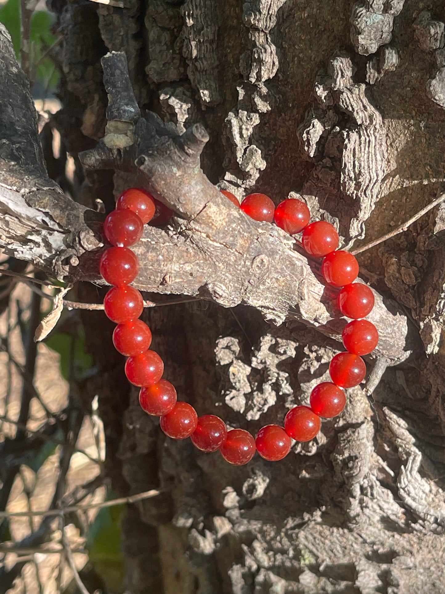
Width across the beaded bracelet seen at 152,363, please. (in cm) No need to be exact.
Approximately 6 centimetres.
